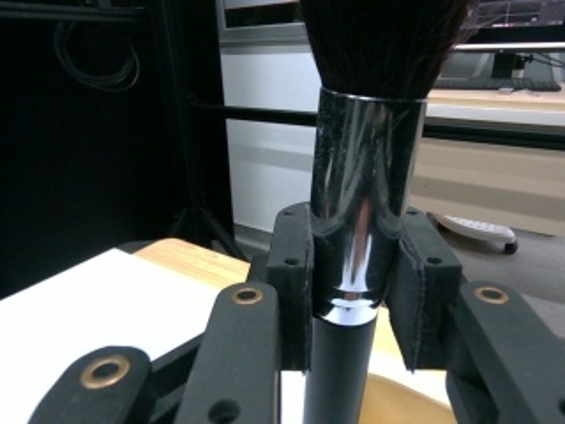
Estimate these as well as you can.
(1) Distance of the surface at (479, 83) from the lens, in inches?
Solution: Maybe 53.3 inches.
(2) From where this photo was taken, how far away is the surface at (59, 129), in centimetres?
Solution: Looks like 133.8 centimetres.
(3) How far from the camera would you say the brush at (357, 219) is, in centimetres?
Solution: Around 8.0 centimetres.
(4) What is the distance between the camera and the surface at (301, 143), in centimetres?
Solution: About 160.0 centimetres.
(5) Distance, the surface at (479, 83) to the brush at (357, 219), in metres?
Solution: Looks like 1.536 metres.
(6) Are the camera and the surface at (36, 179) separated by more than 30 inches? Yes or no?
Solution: Yes.
